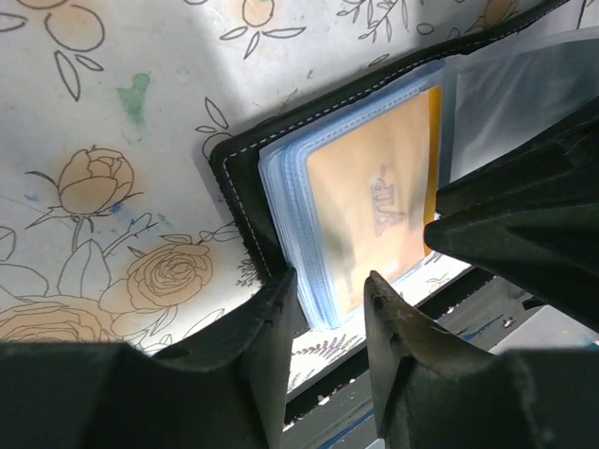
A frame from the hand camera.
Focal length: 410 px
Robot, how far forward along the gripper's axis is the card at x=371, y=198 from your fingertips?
0.021 m
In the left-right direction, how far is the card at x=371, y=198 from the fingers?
right by 0.016 m
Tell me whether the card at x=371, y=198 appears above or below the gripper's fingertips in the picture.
above
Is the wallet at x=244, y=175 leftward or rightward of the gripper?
left
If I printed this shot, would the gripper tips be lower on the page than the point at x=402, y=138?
yes
